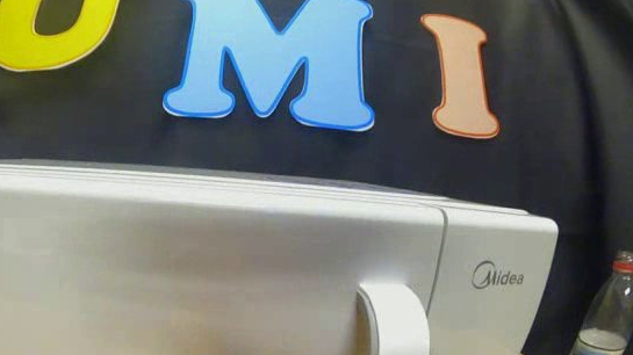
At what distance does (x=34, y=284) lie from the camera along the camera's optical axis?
0.10m

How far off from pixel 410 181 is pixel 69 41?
634mm

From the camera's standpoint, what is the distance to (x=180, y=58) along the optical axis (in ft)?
1.80

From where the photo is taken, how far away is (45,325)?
105 millimetres

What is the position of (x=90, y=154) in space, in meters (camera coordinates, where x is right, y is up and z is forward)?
(-0.337, 0.049, 0.503)

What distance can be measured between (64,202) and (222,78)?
49.4cm

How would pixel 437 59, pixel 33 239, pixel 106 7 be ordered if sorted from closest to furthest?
pixel 33 239, pixel 106 7, pixel 437 59

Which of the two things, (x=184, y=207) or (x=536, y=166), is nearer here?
(x=184, y=207)

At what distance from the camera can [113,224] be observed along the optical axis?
4.40 inches

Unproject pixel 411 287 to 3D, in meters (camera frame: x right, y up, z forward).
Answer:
(0.038, -0.046, 0.137)

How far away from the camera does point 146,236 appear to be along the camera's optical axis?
0.12m

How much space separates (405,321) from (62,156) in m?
0.57

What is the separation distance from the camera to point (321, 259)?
129 millimetres

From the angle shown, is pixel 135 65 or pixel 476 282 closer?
pixel 476 282

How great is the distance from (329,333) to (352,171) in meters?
0.48

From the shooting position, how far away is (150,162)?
524mm

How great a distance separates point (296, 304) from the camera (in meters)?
0.13

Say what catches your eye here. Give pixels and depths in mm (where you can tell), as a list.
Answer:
- white microwave (135, 302): 114 mm
- red cap (626, 267)
